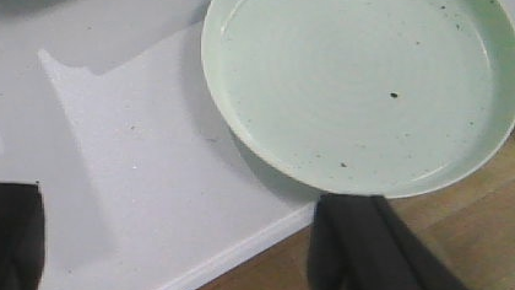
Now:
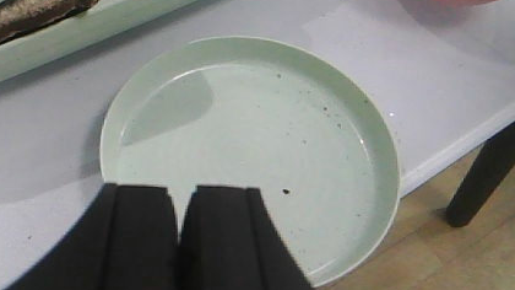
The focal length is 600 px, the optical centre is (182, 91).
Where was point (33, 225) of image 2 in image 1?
[135, 117]
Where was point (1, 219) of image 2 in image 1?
[105, 109]
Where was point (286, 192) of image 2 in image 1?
[394, 96]
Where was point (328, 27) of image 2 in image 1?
out of view
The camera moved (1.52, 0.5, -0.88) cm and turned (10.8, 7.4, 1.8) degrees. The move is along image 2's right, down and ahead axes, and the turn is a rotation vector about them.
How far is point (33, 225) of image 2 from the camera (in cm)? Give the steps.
Match in image 1: (135, 117)
Lens distortion: small
Without the rotation = (135, 117) rotated by (-10.8, -7.4, -1.8) degrees = (56, 237)
Disparity in x = 56 - 33 = 23 px
Pixels from centre = 56 - 182 = -126 px
Depth = (focal length * move right - pixels from centre * move ahead) / disparity = (600 * 1.52 - (-126) * (-0.88)) / 23 = (912 - 110.88) / 23 = 801.12 / 23 = 34.8 cm
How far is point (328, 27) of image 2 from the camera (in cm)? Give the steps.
Match in image 1: out of view, so can't triangulate
Depth: about 46.5 cm
